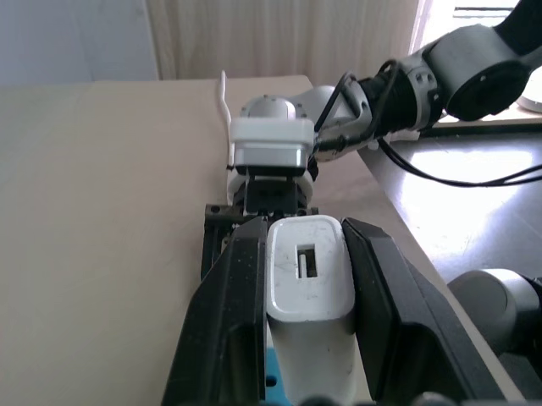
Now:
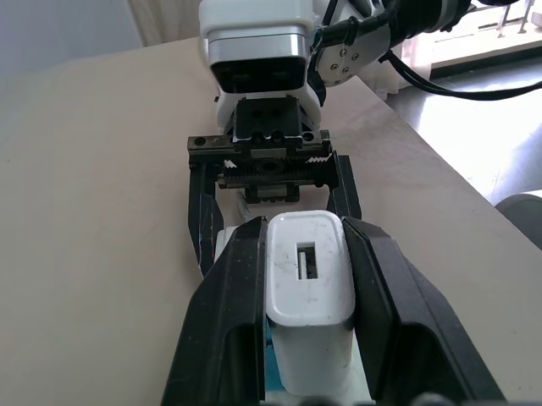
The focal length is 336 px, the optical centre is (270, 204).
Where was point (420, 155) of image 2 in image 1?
[390, 230]
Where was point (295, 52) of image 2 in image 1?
[299, 163]
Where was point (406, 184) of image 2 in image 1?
hidden
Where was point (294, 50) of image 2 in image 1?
[298, 161]
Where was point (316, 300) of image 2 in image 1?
moved
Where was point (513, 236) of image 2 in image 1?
hidden
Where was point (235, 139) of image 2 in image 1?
[245, 213]
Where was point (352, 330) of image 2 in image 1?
on the gripper
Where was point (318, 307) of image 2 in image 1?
moved
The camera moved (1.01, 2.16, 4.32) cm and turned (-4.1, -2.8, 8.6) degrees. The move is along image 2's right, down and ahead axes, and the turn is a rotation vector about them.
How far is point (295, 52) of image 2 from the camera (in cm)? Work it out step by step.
Match in image 1: (299, 163)
Lens distortion: small
Corrected for the turn = (299, 163) rotated by (4.1, 2.8, -8.6) degrees = (308, 133)
Shift in y = 133 - 52 = 81 px
Pixels from centre = 133 - 204 = -71 px
Depth = (focal length * move down - pixels from centre * move ahead) / shift = (336 * 2.16 - (-71) * 4.32) / 81 = (725.76 - (-306.72)) / 81 = 1032.48 / 81 = 12.7 cm
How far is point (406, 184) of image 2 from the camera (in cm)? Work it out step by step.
Match in image 1: hidden, so can't triangulate
Depth by eye ≈ 22.1 cm
